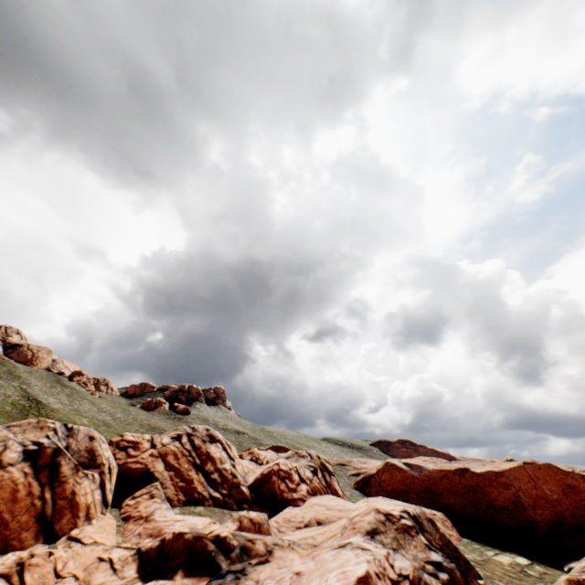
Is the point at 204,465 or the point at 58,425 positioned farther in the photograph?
the point at 204,465

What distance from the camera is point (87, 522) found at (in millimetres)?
21266

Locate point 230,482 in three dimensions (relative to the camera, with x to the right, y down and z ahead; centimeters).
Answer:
(-688, 2116, 3262)

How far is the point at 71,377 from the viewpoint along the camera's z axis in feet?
246

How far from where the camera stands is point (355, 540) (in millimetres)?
16859

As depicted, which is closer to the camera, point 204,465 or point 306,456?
point 204,465

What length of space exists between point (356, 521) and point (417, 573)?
204 inches

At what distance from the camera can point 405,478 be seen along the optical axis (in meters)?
45.6

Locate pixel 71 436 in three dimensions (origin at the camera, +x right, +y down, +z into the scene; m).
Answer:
(-18.81, 12.27, 24.92)

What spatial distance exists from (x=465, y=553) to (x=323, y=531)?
72.2 feet

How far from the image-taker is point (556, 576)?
97.0 ft

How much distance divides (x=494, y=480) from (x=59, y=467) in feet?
173

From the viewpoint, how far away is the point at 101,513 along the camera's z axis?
910 inches

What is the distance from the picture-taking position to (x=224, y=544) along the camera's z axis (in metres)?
19.2

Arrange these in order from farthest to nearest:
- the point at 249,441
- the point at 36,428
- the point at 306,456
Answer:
the point at 249,441, the point at 306,456, the point at 36,428

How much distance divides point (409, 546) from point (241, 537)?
35.3 ft

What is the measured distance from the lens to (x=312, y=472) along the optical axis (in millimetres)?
38219

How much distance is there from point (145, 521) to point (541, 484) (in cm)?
5216

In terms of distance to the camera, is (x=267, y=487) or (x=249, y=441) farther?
(x=249, y=441)

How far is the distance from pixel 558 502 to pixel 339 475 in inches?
1268

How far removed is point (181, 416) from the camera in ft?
237

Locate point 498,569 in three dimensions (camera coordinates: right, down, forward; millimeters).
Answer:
(20381, 27431, 28922)

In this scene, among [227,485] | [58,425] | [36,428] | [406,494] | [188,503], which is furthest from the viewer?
[406,494]
